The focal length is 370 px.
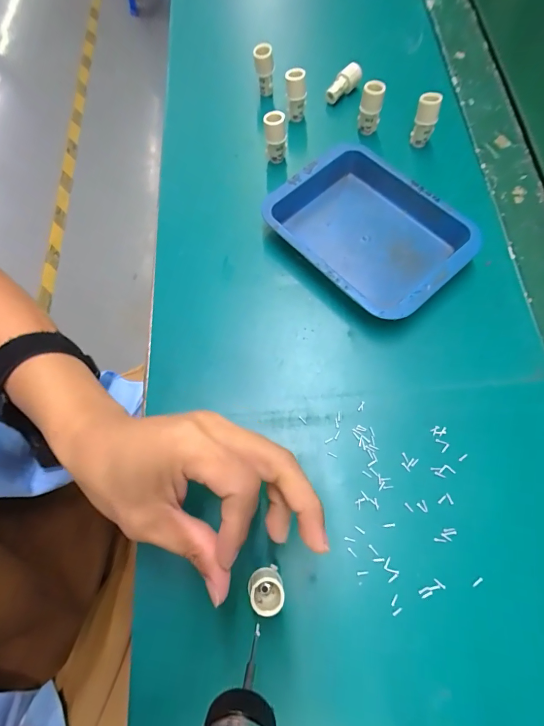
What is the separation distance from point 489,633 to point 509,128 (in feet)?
1.41

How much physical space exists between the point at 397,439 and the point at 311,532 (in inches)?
4.41

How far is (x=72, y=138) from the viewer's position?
1.31 meters

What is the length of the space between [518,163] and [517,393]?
222mm

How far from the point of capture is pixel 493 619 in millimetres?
229

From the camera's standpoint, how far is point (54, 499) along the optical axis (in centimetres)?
30.9

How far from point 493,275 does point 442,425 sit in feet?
0.45

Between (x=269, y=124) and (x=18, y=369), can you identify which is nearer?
(x=18, y=369)

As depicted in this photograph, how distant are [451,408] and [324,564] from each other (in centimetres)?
14.2

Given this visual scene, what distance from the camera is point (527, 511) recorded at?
24.7cm

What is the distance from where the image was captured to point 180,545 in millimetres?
182

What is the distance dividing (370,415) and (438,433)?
4.9 centimetres

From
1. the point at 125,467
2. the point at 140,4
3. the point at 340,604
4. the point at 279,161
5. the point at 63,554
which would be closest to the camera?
the point at 125,467

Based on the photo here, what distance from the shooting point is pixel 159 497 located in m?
0.18

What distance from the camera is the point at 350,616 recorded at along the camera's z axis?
23.1cm

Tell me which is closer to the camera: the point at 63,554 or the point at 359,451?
the point at 359,451

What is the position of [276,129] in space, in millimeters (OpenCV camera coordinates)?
(4, -209, 331)

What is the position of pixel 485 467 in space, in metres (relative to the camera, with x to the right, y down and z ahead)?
(0.149, 0.073, 0.259)

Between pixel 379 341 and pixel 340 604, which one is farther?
pixel 379 341

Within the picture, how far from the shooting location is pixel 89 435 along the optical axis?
8.13 inches

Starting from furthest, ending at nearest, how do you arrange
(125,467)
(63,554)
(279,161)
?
1. (279,161)
2. (63,554)
3. (125,467)

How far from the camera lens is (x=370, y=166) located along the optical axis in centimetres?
32.2

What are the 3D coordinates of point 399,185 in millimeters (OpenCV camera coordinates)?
(111, -154, 320)
